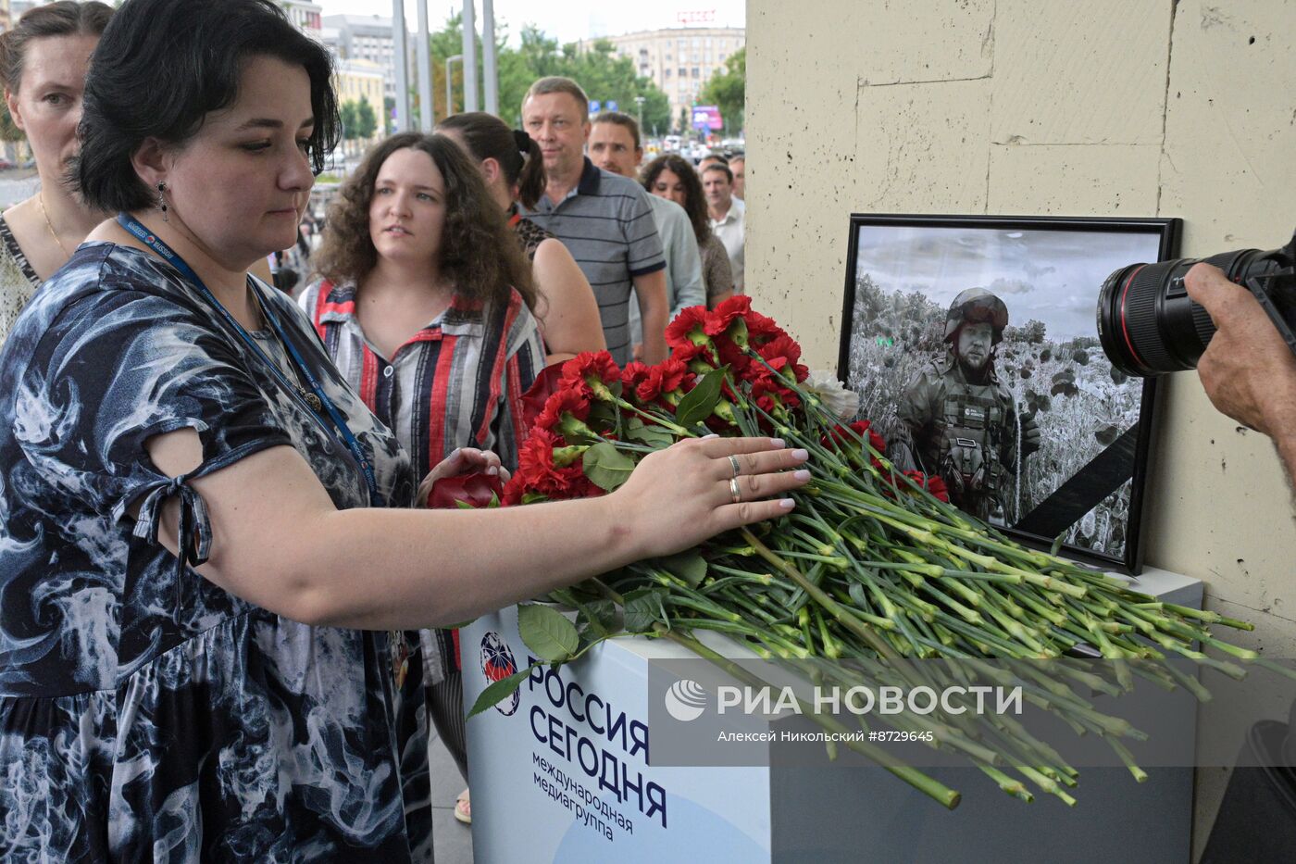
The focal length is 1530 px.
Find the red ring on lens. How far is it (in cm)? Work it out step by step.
Pixel: (1123, 317)
Edges: (1130, 271), (1140, 365)
Apparent span = √((1140 - 1130)² + (365 - 271)²) = 95 px
True span ≈ 7.5 cm
Depth = focal length × true span / apparent span = 1530 × 7.5 / 95 = 120.8 cm
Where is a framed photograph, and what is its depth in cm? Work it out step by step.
Pixel: (1006, 368)
Edges: (904, 217), (1138, 569)
Apparent span = √((1138 - 904)² + (569 - 217)²) = 423 px
True span ≈ 42.4 cm
Depth = focal length × true span / apparent span = 1530 × 42.4 / 423 = 153.4 cm
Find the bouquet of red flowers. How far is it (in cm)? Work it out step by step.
Pixel: (832, 556)
Edges: (528, 406), (1273, 666)
Apparent span = √((1273 - 528)² + (666 - 406)²) = 789 px
True span ≈ 60.0 cm
Depth = focal length × true span / apparent span = 1530 × 60.0 / 789 = 116.3 cm
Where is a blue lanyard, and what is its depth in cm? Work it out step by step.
Pixel: (256, 348)
Edges: (127, 213), (381, 498)
Apparent span = √((381 - 127)² + (498 - 213)²) = 382 px
True span ≈ 29.5 cm
Depth = focal length × true span / apparent span = 1530 × 29.5 / 382 = 118.2 cm
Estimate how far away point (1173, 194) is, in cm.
143.0
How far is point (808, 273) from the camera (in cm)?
189.4
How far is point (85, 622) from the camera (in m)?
1.142
